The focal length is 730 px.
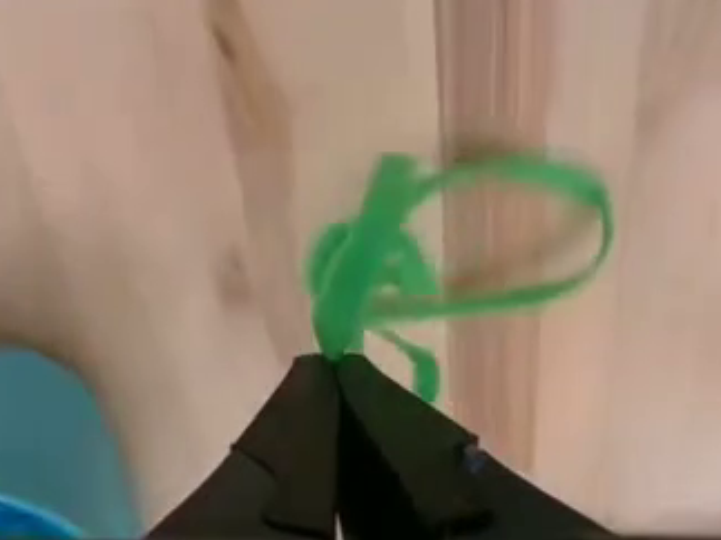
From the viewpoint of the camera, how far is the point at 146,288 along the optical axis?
0.567 feet

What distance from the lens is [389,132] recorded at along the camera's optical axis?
6.56 inches

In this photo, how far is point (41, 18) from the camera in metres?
0.139

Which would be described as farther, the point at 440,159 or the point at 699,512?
the point at 699,512

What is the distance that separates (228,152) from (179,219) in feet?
0.065

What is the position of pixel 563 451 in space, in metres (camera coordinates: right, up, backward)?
(0.061, -0.055, -0.229)

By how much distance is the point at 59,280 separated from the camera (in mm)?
167

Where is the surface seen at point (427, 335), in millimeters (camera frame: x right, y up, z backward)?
(17, -18, -197)

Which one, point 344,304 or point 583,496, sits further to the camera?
point 583,496

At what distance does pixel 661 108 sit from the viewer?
0.584 feet

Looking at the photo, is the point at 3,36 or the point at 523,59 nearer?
the point at 3,36

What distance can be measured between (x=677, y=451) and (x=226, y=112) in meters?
0.177

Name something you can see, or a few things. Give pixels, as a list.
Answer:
- green rubber band [469,251]

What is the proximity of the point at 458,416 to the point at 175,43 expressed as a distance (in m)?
0.130

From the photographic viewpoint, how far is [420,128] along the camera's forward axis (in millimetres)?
168

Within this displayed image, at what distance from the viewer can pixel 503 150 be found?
175 mm

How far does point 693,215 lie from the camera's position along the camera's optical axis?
19.5 centimetres

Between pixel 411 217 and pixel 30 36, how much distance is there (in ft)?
0.311
